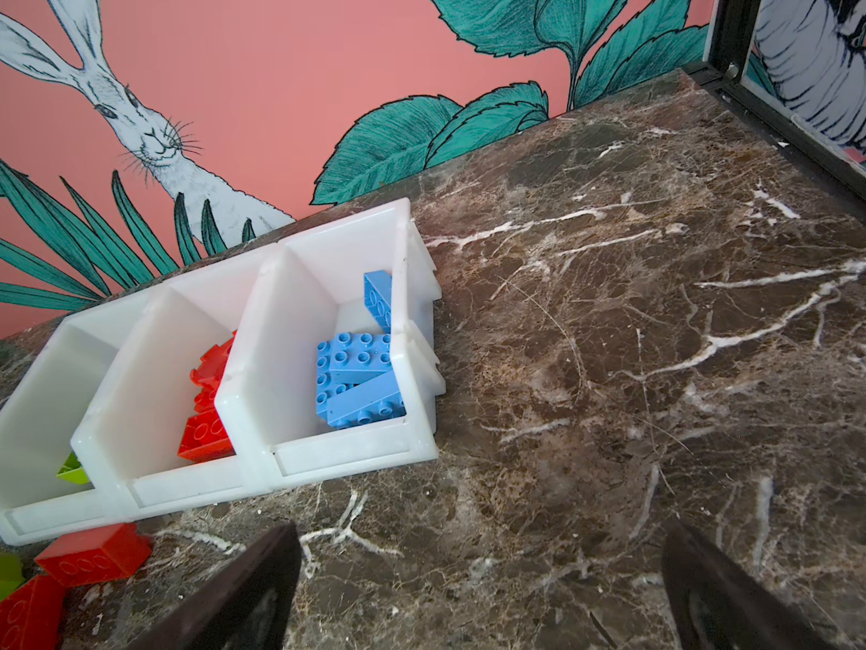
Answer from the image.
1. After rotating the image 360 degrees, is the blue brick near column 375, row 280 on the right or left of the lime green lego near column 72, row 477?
Right
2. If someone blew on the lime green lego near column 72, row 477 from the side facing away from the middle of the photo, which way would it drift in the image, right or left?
Right
